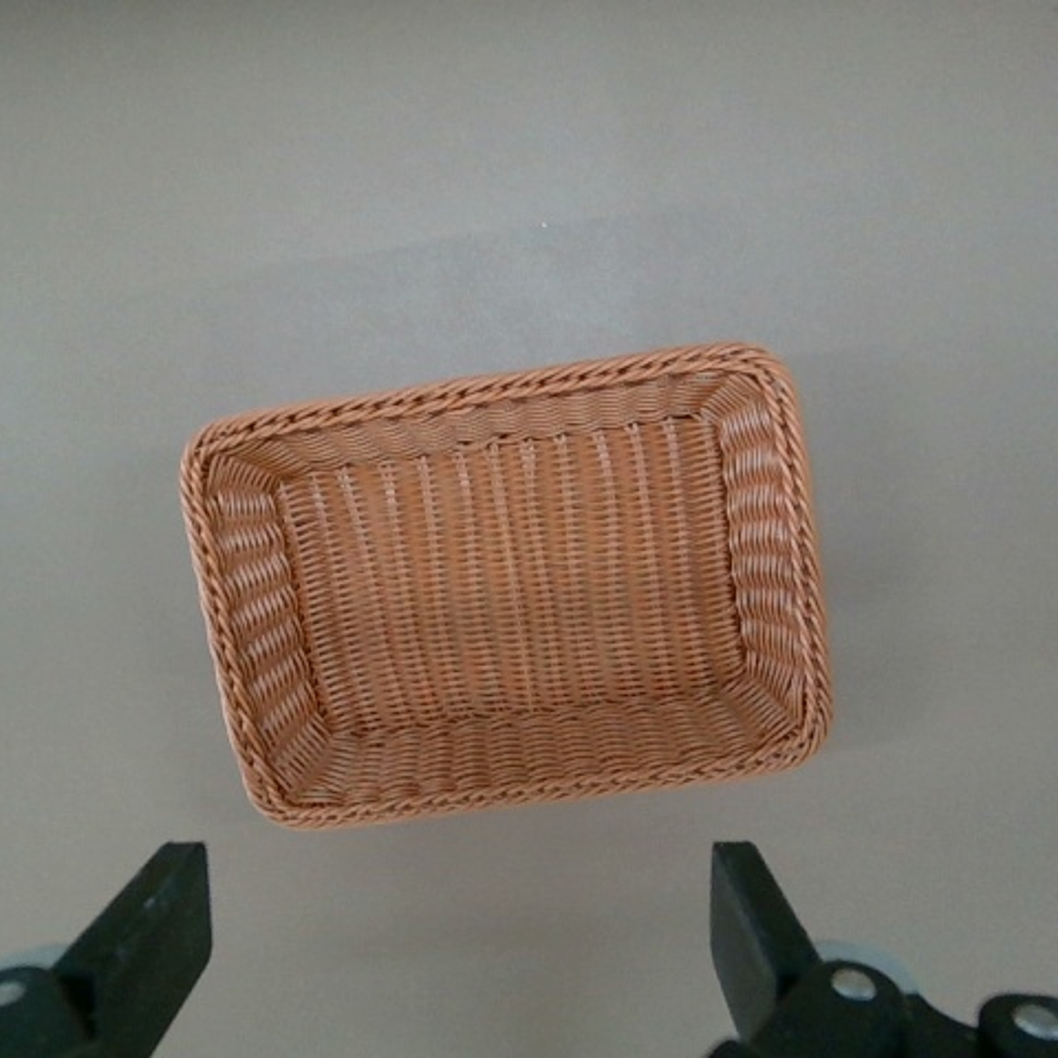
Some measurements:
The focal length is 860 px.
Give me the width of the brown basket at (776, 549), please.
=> 241 mm.
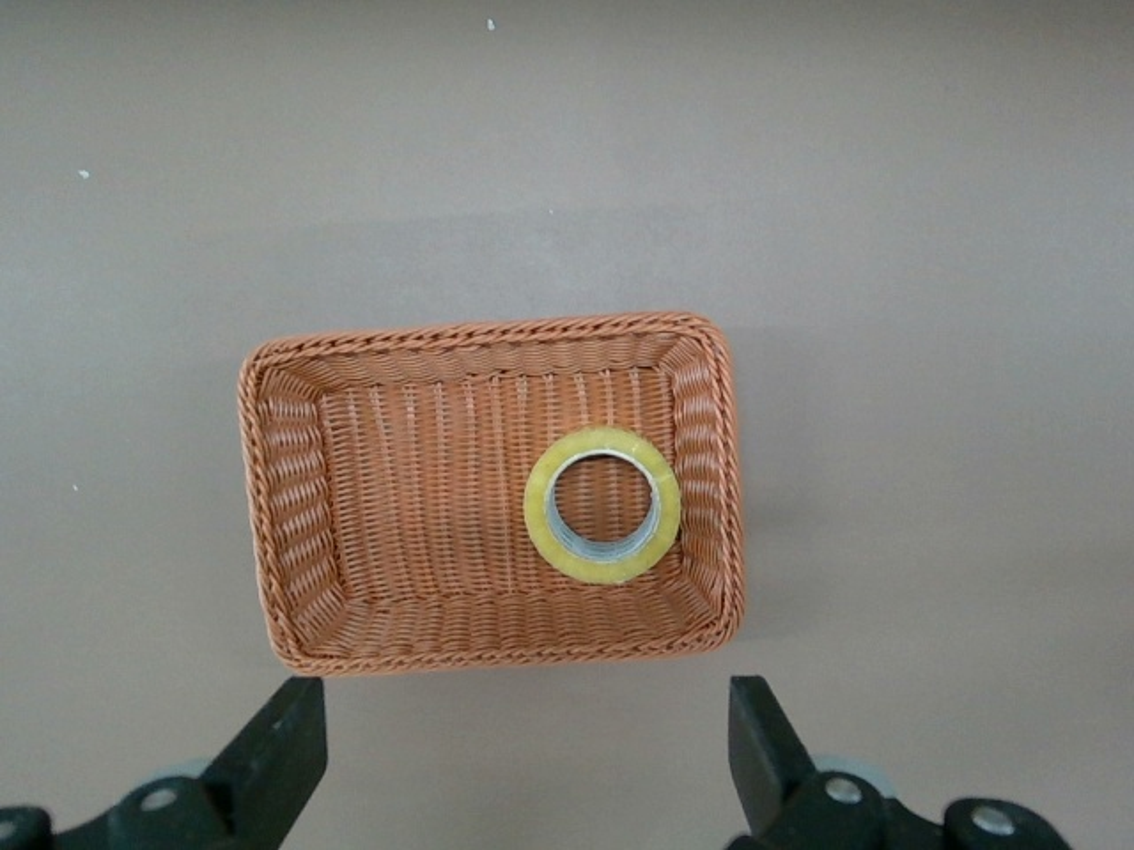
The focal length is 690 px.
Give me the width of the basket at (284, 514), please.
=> 243 mm.
